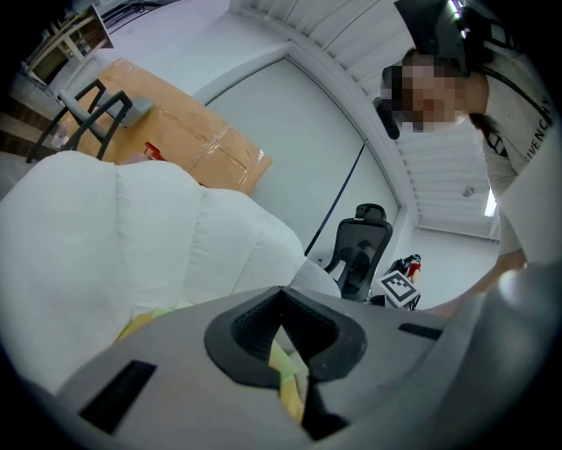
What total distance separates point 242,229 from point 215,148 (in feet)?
2.357

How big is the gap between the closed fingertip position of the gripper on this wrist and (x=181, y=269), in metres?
0.278

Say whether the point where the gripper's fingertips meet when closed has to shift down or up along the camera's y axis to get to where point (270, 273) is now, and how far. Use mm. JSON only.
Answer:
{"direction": "down", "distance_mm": 94}

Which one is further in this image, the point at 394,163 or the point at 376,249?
the point at 394,163

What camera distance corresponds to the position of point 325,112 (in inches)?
53.22

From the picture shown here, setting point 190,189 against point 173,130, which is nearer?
point 190,189

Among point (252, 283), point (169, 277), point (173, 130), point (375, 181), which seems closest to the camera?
point (169, 277)

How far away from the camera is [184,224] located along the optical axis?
270mm

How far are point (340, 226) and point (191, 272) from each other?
1.171m

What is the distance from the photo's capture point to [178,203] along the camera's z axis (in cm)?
25.6

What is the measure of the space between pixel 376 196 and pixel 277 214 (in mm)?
1769

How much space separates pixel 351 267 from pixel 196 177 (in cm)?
121.6

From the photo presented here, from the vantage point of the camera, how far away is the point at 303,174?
1320 mm

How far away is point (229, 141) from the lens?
78.6 centimetres

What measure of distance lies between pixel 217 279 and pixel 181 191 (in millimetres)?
236

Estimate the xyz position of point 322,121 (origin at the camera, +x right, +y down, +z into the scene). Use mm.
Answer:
(516, -1268, 1347)

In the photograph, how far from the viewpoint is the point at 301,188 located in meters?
1.329

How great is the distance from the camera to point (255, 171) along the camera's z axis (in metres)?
0.883

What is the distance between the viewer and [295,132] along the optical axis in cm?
123.0

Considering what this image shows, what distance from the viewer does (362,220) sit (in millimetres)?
905

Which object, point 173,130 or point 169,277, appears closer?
point 169,277

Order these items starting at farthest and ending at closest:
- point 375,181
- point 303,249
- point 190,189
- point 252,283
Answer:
1. point 375,181
2. point 303,249
3. point 252,283
4. point 190,189

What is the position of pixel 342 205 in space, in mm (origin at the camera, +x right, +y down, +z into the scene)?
(772, -249, 1573)

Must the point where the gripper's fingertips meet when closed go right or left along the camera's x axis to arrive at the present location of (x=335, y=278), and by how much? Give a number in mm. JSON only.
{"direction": "right", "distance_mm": 386}

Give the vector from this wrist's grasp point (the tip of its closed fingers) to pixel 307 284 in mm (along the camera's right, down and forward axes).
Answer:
(82, 145, 306)

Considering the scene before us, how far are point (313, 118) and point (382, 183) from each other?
1652 mm

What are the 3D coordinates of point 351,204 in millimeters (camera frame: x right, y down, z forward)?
(954, -277, 1648)
